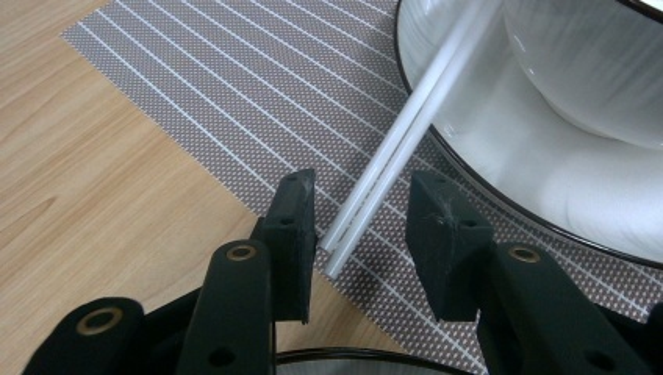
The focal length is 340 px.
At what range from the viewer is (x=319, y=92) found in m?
0.164

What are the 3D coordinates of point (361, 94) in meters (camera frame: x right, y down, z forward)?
(0.014, -0.045, 0.162)

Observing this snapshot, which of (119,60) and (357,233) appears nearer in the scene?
(357,233)

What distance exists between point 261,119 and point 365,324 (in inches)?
3.94

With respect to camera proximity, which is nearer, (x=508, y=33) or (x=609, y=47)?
(x=609, y=47)

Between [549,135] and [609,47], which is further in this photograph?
[549,135]

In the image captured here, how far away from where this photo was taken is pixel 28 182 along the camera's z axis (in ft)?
0.501

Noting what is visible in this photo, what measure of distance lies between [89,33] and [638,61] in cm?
24.8

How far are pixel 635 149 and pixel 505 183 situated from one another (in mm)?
57

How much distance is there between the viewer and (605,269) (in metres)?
0.121

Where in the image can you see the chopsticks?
(407,133)

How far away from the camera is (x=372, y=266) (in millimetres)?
126

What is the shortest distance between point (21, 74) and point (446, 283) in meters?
0.237

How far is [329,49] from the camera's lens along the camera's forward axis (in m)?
0.176

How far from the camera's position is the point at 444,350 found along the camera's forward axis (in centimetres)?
11.3

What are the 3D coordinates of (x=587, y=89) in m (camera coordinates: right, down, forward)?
(0.074, -0.029, 0.097)

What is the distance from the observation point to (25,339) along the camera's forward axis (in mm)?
123

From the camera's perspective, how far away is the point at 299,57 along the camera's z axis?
175mm
